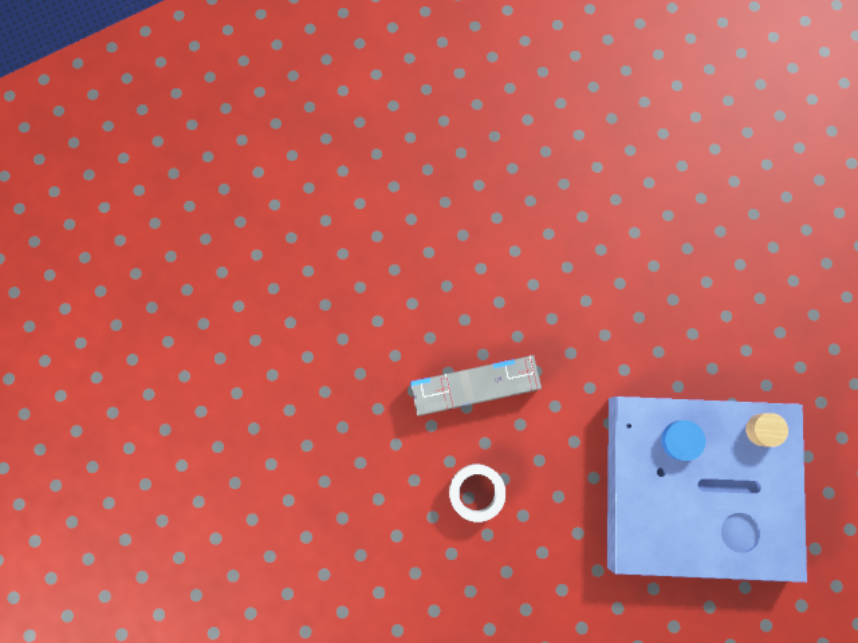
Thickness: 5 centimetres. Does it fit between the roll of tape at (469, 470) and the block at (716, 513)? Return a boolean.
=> true
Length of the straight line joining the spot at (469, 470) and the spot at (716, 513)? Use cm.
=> 21 centimetres
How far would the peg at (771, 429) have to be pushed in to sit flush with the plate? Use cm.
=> 2 centimetres
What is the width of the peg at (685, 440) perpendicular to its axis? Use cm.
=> 3 centimetres
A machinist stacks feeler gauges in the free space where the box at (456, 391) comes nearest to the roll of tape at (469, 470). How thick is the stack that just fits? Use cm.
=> 5 centimetres
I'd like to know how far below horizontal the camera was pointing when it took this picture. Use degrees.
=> 82°
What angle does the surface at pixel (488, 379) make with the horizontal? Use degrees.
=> 0°
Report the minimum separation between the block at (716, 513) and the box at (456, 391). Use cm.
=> 6 centimetres
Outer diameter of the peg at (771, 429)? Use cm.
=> 3 centimetres
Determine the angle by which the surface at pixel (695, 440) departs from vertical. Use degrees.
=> 90°
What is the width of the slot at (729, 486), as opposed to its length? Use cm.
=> 1 centimetre
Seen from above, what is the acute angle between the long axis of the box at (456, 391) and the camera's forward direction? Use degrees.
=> 80°
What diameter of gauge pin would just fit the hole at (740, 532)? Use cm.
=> 3 centimetres
